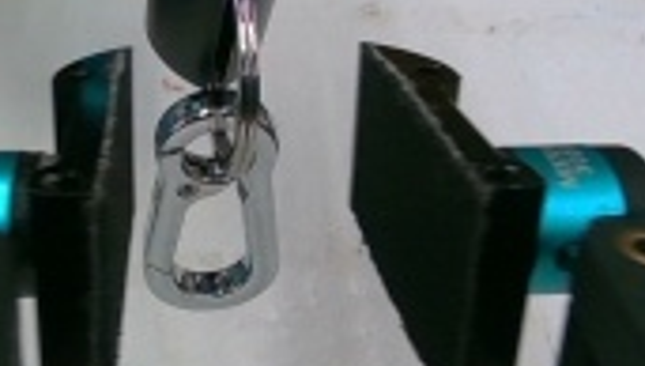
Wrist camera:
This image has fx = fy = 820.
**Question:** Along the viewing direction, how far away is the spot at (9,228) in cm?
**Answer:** 7.6

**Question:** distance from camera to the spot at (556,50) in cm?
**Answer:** 38.8

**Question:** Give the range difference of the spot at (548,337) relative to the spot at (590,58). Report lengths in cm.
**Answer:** -10.1

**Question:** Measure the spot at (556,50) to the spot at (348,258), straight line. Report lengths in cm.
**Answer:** 15.6

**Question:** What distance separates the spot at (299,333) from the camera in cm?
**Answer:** 27.6

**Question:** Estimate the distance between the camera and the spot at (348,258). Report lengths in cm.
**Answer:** 29.8

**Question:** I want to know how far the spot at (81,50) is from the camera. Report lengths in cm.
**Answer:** 35.8

